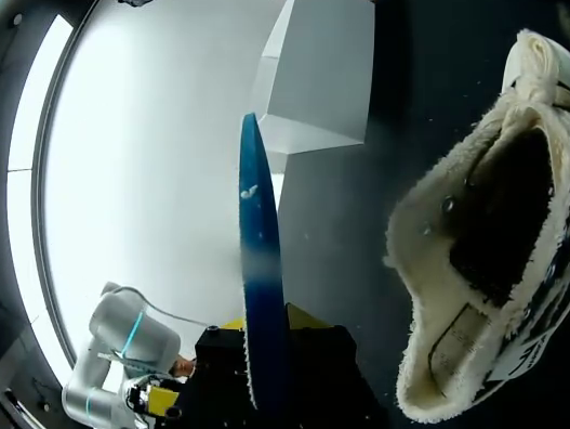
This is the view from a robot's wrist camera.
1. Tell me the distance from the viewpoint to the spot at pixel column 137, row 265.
124.9 cm.
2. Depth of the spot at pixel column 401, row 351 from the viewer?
17.3 cm.
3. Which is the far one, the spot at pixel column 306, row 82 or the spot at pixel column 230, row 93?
The spot at pixel column 230, row 93.
